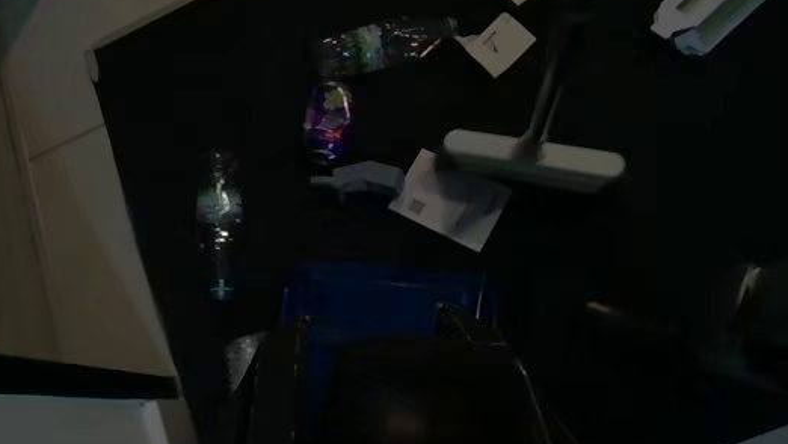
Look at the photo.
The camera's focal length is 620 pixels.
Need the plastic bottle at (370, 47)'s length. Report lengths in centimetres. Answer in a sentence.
I'd put the plastic bottle at (370, 47) at 18.3cm.
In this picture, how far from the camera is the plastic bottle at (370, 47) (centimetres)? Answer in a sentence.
It's 76.0cm away.
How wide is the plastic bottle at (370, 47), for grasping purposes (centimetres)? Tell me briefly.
5.4cm wide.
